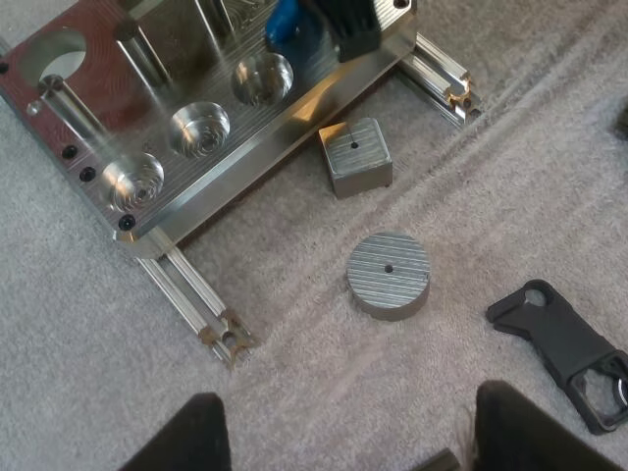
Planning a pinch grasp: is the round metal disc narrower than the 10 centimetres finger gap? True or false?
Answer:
True.
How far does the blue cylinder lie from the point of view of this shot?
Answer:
About 38.2 centimetres.
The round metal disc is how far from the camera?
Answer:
About 35.5 centimetres.
